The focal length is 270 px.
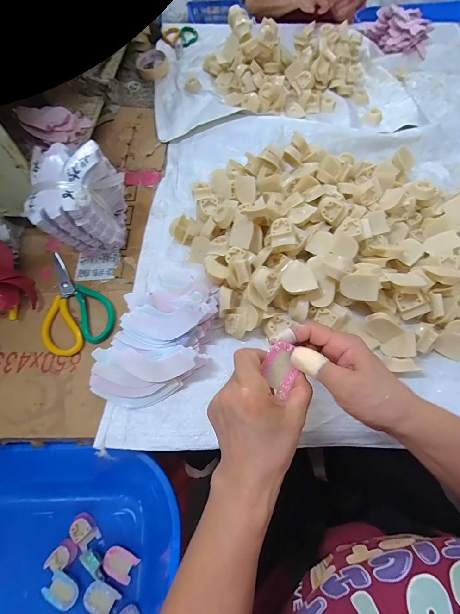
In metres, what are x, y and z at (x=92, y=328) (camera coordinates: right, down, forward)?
(-0.212, 0.034, 0.422)

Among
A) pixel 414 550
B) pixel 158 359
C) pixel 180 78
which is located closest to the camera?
pixel 414 550

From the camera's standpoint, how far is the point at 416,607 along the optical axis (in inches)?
6.51

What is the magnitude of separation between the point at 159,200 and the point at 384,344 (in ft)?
1.533

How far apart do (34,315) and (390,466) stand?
0.582 meters

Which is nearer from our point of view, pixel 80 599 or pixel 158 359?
pixel 158 359

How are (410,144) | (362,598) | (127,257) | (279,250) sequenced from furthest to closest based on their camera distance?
1. (410,144)
2. (127,257)
3. (279,250)
4. (362,598)

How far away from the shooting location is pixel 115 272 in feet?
1.536

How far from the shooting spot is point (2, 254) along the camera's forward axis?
17.55 inches

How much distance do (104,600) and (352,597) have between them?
48.1cm

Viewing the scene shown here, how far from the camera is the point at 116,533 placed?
0.491 meters

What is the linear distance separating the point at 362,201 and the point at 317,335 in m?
0.318

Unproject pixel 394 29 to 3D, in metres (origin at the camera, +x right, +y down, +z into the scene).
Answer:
(0.436, -0.735, 0.724)

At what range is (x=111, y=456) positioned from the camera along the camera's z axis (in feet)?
1.122

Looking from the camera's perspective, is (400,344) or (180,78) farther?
(180,78)

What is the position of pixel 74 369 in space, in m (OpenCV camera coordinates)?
(-0.225, 0.091, 0.396)

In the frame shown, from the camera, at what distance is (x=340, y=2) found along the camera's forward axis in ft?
2.623

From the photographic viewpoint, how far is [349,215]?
0.461 metres

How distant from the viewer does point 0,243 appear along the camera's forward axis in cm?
44.7

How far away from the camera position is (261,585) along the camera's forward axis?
1.020ft

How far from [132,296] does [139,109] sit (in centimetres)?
53.9

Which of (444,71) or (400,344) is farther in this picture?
(444,71)

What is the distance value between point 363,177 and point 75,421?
63.4 centimetres
